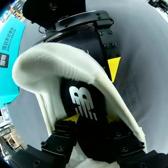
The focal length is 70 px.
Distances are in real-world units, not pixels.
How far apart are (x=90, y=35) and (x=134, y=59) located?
102 millimetres

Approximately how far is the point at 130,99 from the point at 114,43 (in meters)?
0.101

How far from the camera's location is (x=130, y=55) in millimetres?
115

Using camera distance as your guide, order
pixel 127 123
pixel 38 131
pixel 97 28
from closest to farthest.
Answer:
1. pixel 127 123
2. pixel 97 28
3. pixel 38 131

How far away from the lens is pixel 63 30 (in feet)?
0.261

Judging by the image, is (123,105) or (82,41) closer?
(123,105)

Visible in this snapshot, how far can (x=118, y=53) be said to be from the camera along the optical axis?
8.6cm

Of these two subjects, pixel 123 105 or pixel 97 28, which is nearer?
pixel 123 105

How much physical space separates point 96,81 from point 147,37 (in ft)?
0.603

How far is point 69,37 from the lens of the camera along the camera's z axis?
14.2 cm

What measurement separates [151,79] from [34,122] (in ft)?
1.100

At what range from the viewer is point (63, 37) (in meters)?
0.106

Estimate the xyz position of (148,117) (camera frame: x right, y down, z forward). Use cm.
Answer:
(14.0, 7.5, 10.4)

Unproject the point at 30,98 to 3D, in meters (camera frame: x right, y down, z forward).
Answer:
(-0.160, 0.040, 0.172)

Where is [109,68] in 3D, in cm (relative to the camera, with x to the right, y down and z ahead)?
(3.5, -2.1, 9.6)

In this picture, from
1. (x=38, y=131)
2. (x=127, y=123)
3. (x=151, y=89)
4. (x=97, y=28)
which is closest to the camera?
(x=127, y=123)

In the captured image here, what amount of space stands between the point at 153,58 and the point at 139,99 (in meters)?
0.100

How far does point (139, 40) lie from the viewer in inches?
4.23

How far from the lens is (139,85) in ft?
0.368

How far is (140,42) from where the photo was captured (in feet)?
0.353

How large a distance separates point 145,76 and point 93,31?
0.142 metres

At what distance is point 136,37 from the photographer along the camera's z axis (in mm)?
109

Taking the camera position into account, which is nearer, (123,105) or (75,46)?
(123,105)
